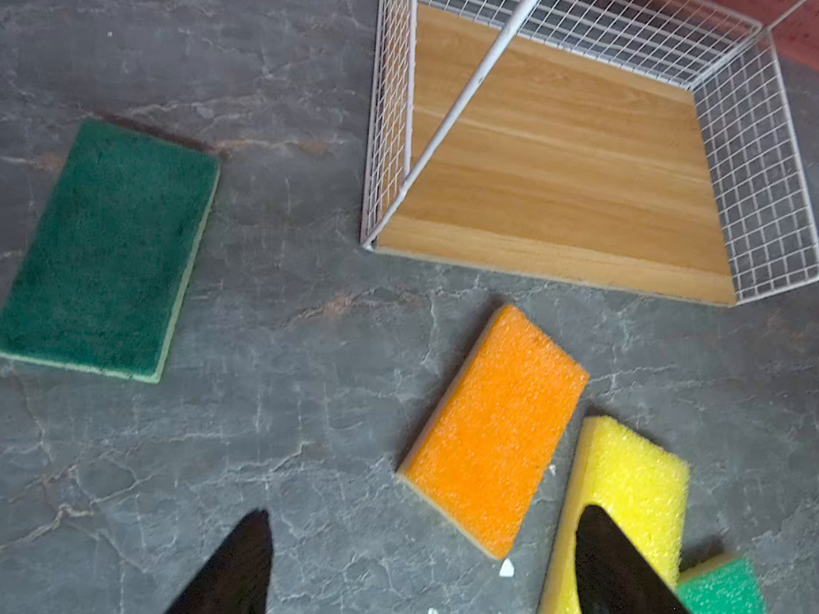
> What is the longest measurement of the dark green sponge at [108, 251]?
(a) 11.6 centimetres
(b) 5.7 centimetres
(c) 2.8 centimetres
(a) 11.6 centimetres
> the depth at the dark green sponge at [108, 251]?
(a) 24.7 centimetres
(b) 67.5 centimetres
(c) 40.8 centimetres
(a) 24.7 centimetres
